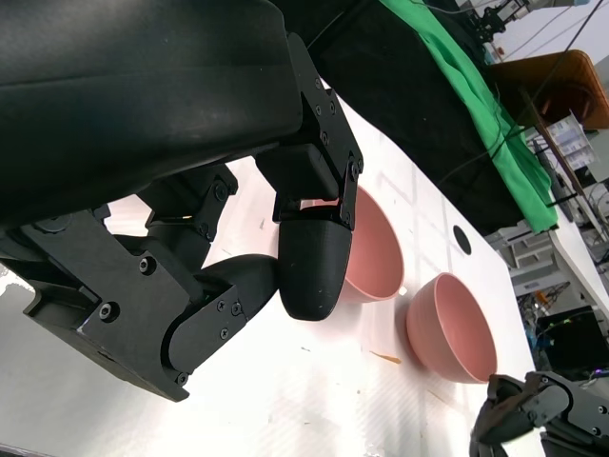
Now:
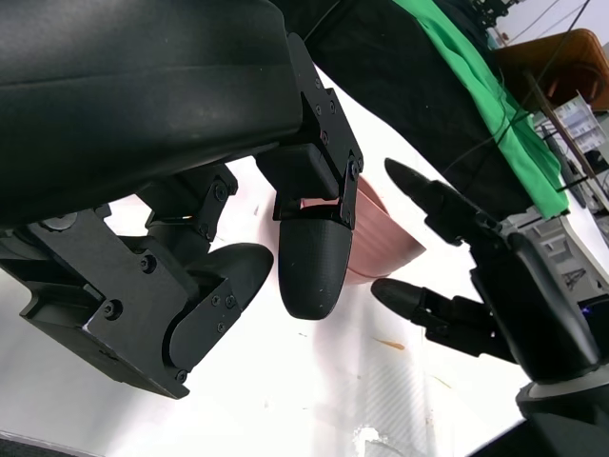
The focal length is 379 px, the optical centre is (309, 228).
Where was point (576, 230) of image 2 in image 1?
[562, 243]
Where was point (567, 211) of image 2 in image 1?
[556, 226]
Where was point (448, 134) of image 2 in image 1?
[444, 147]
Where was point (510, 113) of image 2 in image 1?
[505, 129]
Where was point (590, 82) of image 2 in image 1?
[582, 102]
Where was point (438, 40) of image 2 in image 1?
[438, 54]
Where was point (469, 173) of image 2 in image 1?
[463, 186]
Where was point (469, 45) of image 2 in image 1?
[467, 60]
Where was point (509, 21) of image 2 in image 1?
[506, 37]
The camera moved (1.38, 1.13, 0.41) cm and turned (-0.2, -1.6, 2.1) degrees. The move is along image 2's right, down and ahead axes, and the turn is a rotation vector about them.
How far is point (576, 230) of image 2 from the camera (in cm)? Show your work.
In image 1: (562, 243)
Lens distortion: small
Without the rotation = (562, 243) rotated by (0.2, 1.6, -2.1) degrees = (578, 232)
Parallax in x = 578 − 576 = 2 px, too small to triangulate
Estimated depth ≈ 111.9 cm
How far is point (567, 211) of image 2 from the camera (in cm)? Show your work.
In image 1: (556, 226)
Lens distortion: small
Without the rotation = (556, 226) rotated by (0.2, 1.6, -2.1) degrees = (571, 215)
Parallax in x = 571 − 567 = 4 px, too small to triangulate
Estimated depth ≈ 102.1 cm
